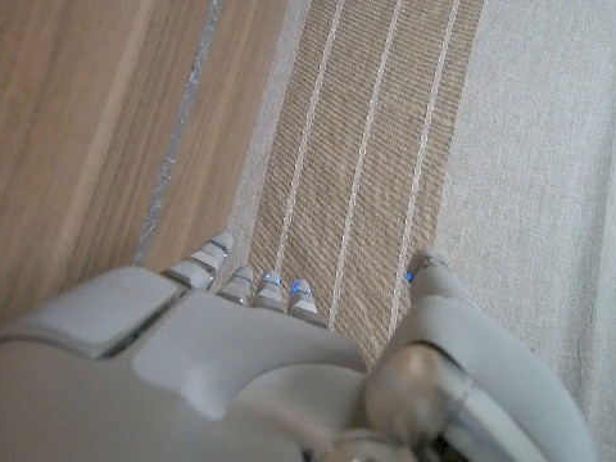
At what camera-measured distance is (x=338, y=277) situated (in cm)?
49.4

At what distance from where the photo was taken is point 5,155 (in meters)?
0.107

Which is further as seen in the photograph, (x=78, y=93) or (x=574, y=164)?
(x=574, y=164)

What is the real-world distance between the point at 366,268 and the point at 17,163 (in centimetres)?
45.2

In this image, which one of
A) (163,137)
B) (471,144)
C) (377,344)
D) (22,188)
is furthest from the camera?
(471,144)

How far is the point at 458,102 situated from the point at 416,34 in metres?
0.147

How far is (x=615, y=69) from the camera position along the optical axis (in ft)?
1.944

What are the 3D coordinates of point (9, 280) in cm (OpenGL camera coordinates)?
(-12.5, -1.9, -12.0)

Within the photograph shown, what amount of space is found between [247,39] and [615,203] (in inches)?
28.72

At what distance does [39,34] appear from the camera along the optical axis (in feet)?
0.361

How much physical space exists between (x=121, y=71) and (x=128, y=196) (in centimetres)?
7.0

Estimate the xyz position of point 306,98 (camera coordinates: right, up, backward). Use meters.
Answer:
(-0.003, 0.223, -0.529)

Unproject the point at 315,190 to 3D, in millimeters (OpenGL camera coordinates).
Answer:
(13, 66, -509)

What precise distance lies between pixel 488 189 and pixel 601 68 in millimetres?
352

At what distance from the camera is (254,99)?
0.477 metres

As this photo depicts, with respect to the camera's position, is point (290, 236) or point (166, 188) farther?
point (290, 236)

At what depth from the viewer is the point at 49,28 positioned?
0.371 ft

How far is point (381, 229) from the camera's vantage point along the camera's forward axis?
0.511 m

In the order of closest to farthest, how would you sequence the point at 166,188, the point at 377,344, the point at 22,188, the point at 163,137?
the point at 22,188 < the point at 163,137 < the point at 166,188 < the point at 377,344

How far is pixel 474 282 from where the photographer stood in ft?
1.689

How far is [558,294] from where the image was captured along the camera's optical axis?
528mm

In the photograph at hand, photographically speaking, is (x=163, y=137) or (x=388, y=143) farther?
(x=388, y=143)

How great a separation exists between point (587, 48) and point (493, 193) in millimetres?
360
